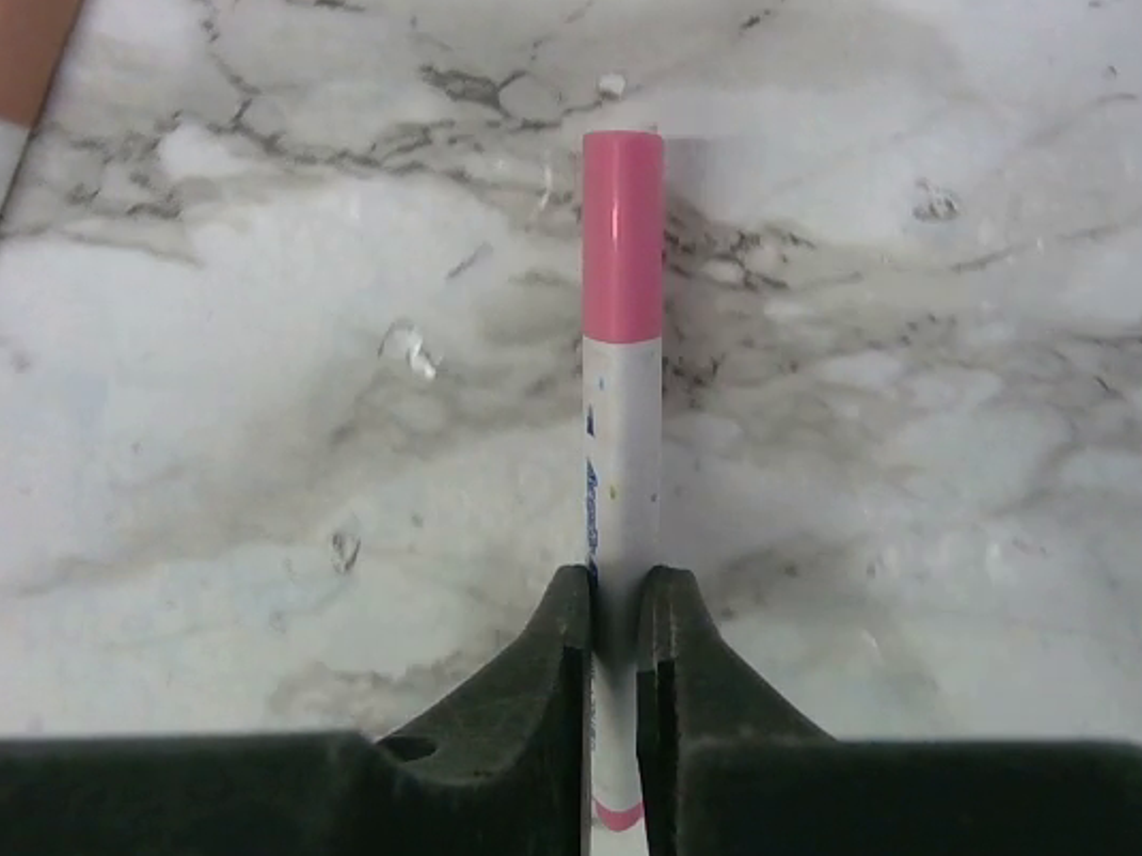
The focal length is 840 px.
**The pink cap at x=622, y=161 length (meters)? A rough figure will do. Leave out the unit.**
0.03

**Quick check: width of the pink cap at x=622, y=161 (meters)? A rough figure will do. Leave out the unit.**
0.01

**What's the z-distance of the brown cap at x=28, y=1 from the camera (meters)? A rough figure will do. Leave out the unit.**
0.14

